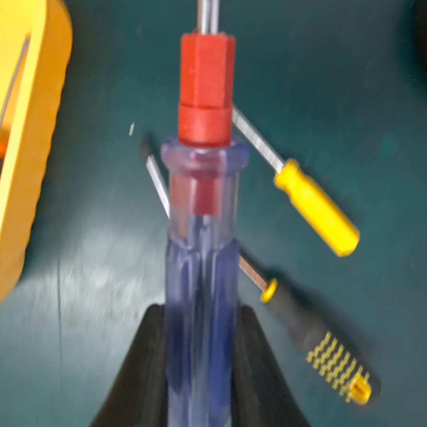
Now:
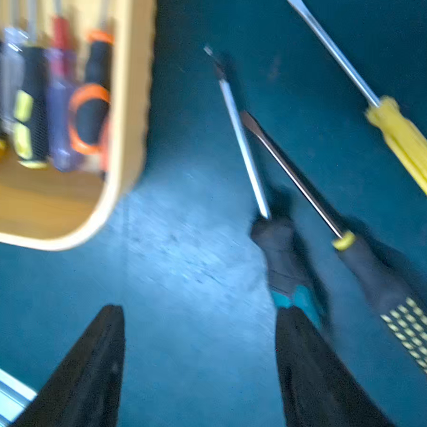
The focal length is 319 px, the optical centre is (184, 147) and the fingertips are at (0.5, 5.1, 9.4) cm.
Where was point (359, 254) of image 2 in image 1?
[282, 301]
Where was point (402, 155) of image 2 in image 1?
[306, 210]
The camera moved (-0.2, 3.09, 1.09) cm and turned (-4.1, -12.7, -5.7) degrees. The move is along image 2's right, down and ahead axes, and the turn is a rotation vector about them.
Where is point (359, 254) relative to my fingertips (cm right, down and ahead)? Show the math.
Match in image 1: (282, 301)
Lens distortion: small, but non-square pixels can throw off triangulation
Estimated depth ≈ 19.2 cm
Right of the camera ≈ 10.6 cm
Down from the camera ≈ 6.0 cm
From the fingertips = (right, down, depth) - fingertips = (10.6, 6.0, 19.2) - (0.5, 5.1, 9.4) = (10.1, 0.9, 9.8) cm
Between the fingers? no
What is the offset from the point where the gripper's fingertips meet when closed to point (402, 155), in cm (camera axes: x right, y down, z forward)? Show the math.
Match in image 1: (306, 210)
Lens distortion: small, but non-square pixels can throw off triangulation
Estimated depth ≈ 19.0 cm
Right of the camera = (x - centre x) × depth / focal length = (402 - 184) × 19.0 / 319 = 13.0 cm
Down from the camera = (y - centre y) × depth / focal length = (155 - 147) × 19.0 / 319 = 0.5 cm
From the fingertips = (right, down, depth) - fingertips = (13.0, 0.5, 19.0) - (0.5, 5.1, 9.4) = (12.5, -4.6, 9.6) cm
Between the fingers? no
